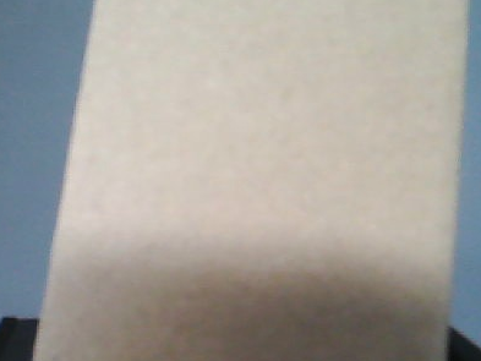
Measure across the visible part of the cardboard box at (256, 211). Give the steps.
True size ≈ 5.8 cm
Opposite edges: (62, 199), (454, 224)
Apparent size = √((454 − 62)² + (224 − 199)²) = 393 px
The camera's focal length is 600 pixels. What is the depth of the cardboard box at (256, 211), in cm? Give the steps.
Depth = focal length × true size / apparent size = 600 × 5.8 / 393 = 8.9 cm
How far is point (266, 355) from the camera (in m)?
0.085
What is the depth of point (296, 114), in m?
0.091
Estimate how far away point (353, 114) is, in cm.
9.0
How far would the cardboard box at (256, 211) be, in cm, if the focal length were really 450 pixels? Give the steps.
Depth = focal length × true size / apparent size = 450 × 5.8 / 393 = 6.6 cm
